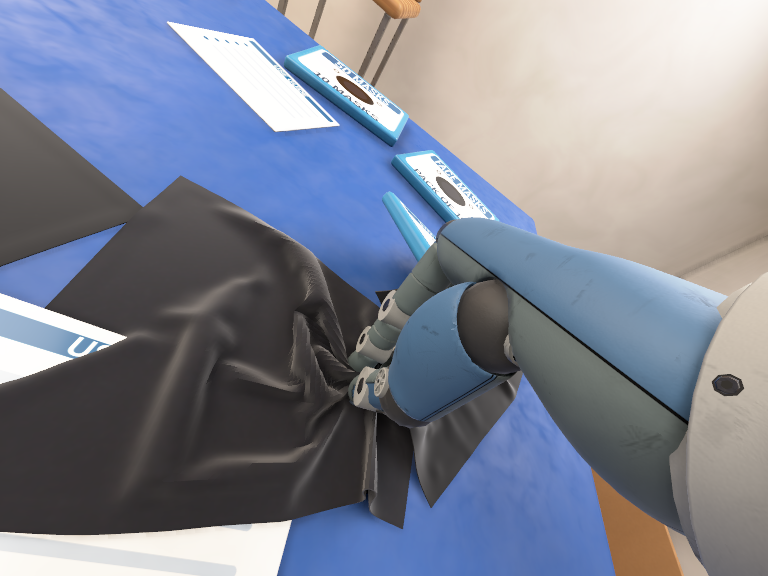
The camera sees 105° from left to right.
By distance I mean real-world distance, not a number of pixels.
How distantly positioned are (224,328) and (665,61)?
2218 millimetres

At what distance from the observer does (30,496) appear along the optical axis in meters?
0.141

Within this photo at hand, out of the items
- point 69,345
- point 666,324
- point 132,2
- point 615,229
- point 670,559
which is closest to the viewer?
point 666,324

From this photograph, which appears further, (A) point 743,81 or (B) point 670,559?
(A) point 743,81

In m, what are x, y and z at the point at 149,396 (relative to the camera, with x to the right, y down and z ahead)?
(-0.146, 0.068, 0.183)

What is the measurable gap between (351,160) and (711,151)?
2.224 m

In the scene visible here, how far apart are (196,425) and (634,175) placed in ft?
7.852

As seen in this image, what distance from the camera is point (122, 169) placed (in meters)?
0.261

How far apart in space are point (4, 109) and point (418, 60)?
1.891 m

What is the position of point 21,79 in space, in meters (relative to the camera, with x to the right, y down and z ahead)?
(-0.317, -0.182, 0.257)

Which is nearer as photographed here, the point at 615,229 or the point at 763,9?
the point at 763,9

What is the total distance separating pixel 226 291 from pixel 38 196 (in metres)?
0.143

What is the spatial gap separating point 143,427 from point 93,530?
0.047 m

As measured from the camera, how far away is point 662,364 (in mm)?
62

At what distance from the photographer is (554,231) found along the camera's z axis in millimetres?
2116

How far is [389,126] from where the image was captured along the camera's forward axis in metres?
0.585

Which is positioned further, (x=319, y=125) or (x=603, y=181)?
(x=603, y=181)

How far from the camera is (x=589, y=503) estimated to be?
0.344 m

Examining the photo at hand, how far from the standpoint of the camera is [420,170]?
0.549m

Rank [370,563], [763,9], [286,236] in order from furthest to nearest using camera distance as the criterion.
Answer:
[763,9], [286,236], [370,563]

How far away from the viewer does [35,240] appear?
199mm

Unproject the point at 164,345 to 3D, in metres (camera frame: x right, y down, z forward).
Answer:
(-0.151, 0.040, 0.203)

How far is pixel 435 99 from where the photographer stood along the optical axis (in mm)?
1761
